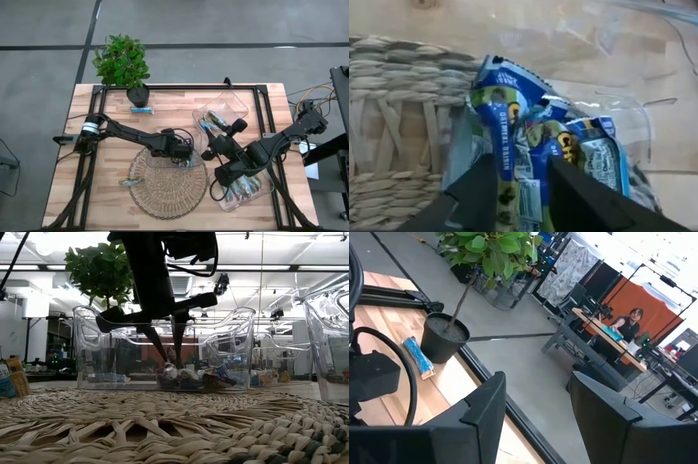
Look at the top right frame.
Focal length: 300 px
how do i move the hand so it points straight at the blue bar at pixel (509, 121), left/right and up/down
0.2 in to the left; 0.5 in up
